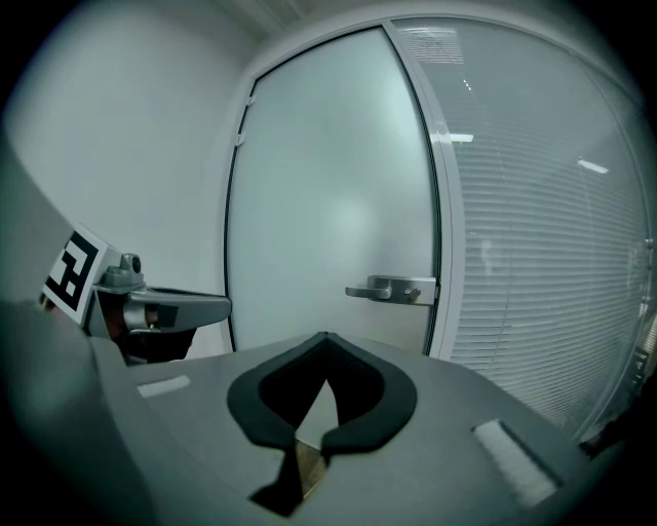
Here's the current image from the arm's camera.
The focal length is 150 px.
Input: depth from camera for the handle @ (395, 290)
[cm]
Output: 34.5
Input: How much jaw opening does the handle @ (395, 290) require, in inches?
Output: 2.4
